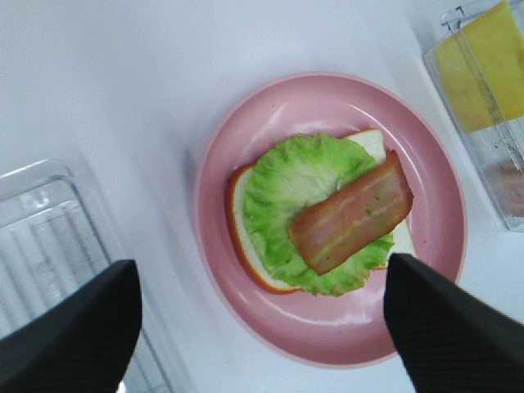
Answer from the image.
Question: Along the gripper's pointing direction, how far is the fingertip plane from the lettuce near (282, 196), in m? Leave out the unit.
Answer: 0.158

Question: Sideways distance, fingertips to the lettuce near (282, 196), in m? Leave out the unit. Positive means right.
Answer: 0.018

